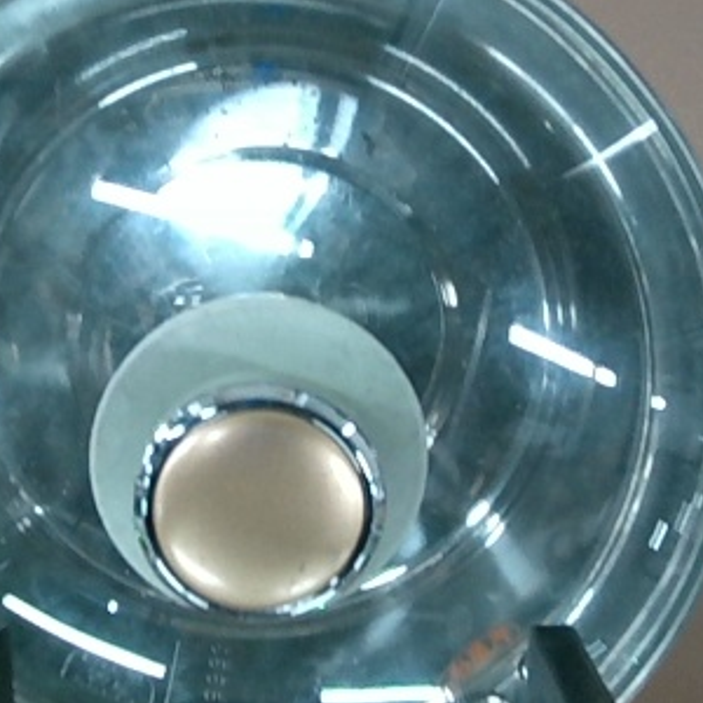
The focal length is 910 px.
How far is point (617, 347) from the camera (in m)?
0.220
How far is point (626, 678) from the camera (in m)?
0.222
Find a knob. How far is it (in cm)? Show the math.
Location: (261, 504)
Edge pixels: (164, 565), (347, 455)
Span in pixels = √((347 - 164)² + (565 - 455)²) = 214 px
Actual span ≈ 3.9 cm
Depth = focal length × actual span / span in pixels = 910 × 3.9 / 214 = 16.6 cm
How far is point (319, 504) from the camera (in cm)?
16.6
